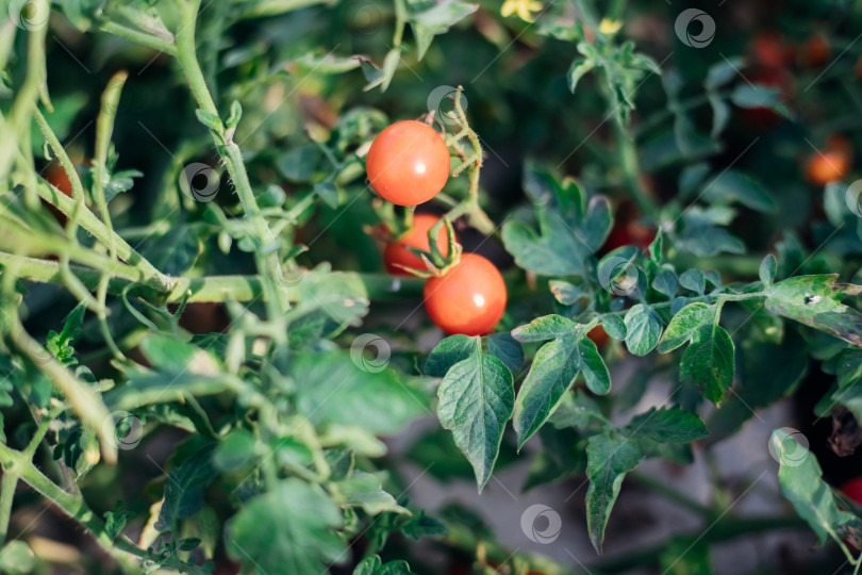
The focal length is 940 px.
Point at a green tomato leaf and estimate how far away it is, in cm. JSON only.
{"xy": [477, 409], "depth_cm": 30.6}
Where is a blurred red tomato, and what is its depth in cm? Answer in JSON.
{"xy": [829, 162], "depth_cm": 48.5}
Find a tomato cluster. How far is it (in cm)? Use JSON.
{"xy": [419, 182], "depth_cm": 32.4}
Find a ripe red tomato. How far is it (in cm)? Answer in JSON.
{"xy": [408, 163], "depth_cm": 31.9}
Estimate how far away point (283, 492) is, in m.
0.24
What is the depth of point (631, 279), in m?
0.34
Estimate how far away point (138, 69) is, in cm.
50.4
